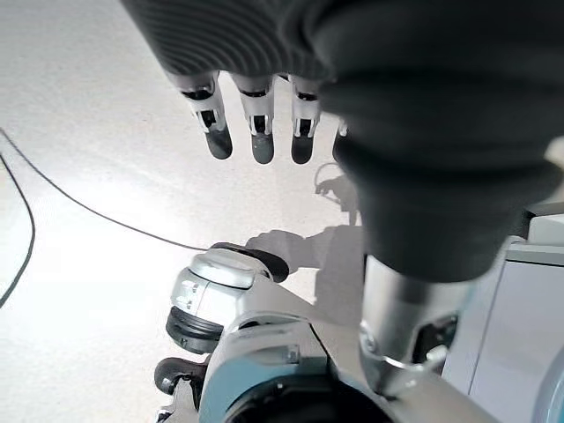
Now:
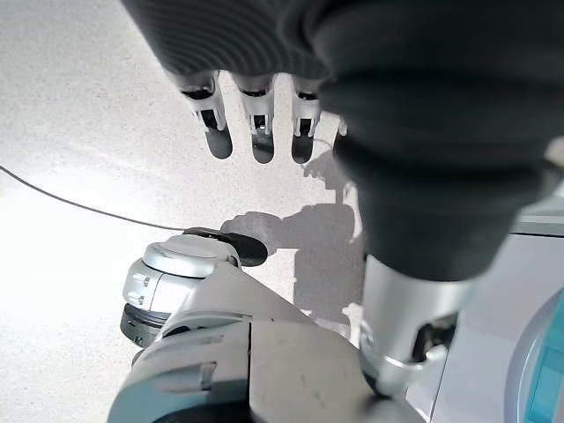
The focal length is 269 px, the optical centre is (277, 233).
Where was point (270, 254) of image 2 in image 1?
[291, 272]
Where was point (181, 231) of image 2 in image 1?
[209, 245]
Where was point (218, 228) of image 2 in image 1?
[244, 244]
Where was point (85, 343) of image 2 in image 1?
[113, 347]
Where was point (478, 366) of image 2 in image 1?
[502, 399]
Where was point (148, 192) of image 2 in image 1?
[182, 208]
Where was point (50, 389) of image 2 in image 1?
[77, 391]
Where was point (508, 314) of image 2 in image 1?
[534, 347]
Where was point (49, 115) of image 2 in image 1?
[101, 135]
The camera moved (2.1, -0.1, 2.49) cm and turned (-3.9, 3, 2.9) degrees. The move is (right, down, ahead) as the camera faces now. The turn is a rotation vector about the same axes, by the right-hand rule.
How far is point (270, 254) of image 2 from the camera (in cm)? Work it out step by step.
In image 1: (291, 272)
Lens distortion: small
Corrected for the turn = (291, 272) rotated by (3.9, -3, -2.9) degrees = (278, 253)
Shift in x = 278 - 270 = 8 px, too small to triangulate
Depth ≈ 66.9 cm
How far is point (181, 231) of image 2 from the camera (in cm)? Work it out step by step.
In image 1: (209, 245)
Lens distortion: small
Corrected for the turn = (209, 245) rotated by (3.9, -3, -2.9) degrees = (194, 231)
Shift in x = 194 - 181 = 13 px
Pixels from centre = 194 - 277 = -83 px
Depth = (focal length · move right - pixels from centre · move ahead) / shift = (269 · 2.1 - (-83) · 2.49) / 13 = (564.9 - (-206.67)) / 13 = 771.57 / 13 = 59.4 cm
